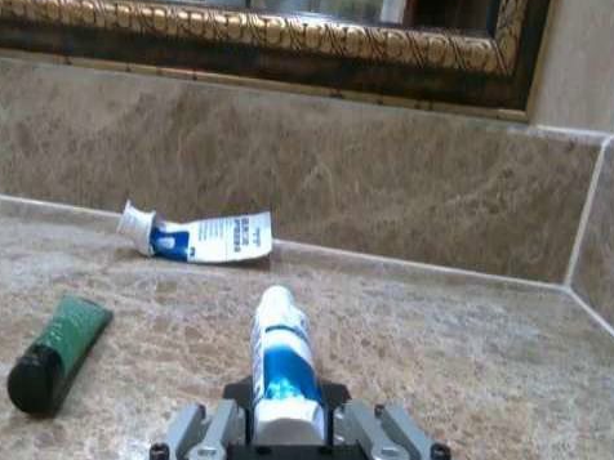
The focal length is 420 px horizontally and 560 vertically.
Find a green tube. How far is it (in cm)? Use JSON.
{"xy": [40, 379], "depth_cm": 23.1}
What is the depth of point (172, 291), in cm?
36.1
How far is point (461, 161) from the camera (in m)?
0.415
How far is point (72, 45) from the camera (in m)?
0.454
